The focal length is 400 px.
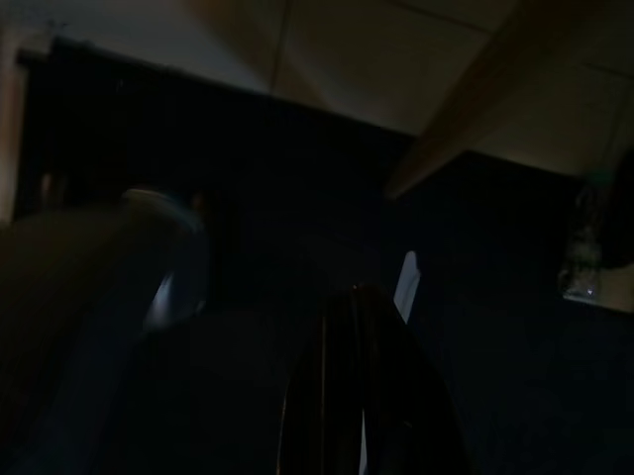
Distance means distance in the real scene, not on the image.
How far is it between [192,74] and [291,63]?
0.143 m

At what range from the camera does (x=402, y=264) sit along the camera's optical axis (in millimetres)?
608

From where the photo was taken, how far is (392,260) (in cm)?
60.2

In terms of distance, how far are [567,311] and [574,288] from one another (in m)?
0.037

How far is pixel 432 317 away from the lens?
0.611 meters

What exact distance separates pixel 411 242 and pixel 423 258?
0.103 feet

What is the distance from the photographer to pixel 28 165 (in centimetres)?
53.8

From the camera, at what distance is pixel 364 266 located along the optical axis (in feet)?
1.989

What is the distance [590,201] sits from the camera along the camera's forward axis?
600mm

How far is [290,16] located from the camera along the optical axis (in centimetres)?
56.5

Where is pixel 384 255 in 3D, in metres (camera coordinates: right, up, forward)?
(0.107, -0.034, 0.602)

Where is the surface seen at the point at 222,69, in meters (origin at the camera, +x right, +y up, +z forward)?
(-0.132, 0.237, 0.571)

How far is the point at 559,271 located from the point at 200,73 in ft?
2.021

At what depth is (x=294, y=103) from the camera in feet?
1.923

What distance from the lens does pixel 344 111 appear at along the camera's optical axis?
0.593 meters

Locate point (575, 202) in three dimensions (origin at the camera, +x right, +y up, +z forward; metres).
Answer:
(0.399, 0.048, 0.599)

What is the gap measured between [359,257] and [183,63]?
37.8cm
